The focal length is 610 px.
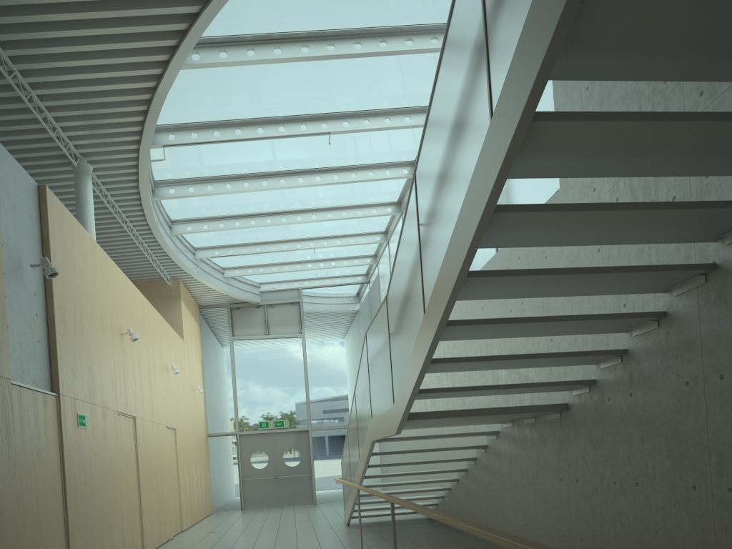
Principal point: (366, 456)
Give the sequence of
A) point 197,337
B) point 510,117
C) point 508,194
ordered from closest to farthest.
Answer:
point 510,117 < point 508,194 < point 197,337

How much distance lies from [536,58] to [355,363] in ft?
49.6

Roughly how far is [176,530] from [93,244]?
5.69 meters

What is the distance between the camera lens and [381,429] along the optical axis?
6.19 metres

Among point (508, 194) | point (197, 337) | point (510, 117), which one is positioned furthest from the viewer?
point (197, 337)

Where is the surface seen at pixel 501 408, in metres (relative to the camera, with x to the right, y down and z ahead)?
(1.20, -0.42, 5.37)

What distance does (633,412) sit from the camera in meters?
4.42

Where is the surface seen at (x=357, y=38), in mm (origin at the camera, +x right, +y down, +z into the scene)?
(-93, -4726, 6866)

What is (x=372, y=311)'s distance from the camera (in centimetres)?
1666

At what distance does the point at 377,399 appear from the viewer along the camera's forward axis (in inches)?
255

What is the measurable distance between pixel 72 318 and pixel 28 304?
0.94 meters

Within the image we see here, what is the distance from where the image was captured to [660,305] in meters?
4.02

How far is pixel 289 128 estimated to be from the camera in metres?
8.46

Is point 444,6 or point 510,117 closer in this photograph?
point 510,117

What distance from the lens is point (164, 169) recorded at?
9.42m

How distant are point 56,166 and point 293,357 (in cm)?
926

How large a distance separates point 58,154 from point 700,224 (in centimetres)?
771

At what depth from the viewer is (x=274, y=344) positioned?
16.9 m

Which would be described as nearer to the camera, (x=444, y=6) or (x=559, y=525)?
(x=559, y=525)

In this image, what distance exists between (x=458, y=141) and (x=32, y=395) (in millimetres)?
4268

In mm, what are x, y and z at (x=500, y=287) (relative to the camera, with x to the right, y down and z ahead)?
(783, -989, 3547)

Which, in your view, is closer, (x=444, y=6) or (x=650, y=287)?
(x=650, y=287)

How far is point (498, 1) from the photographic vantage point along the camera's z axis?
2.44 metres
